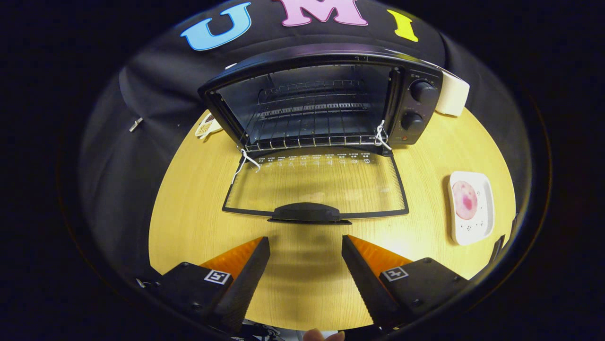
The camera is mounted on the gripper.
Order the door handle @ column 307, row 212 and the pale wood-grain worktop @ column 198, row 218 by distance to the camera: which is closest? The door handle
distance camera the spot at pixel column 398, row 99 155 millimetres
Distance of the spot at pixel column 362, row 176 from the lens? 238 millimetres
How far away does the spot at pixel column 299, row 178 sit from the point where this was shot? 259 millimetres
